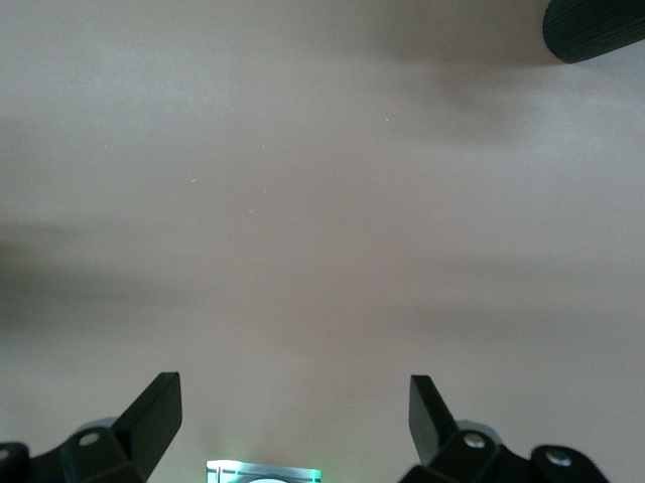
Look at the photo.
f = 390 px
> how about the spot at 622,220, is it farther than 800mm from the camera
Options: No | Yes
No
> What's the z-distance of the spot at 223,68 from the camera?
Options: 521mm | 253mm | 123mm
521mm
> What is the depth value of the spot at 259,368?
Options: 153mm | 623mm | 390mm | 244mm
623mm
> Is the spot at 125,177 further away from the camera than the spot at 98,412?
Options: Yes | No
No
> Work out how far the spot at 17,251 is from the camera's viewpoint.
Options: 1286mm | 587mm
587mm
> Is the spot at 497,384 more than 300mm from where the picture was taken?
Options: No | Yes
Yes
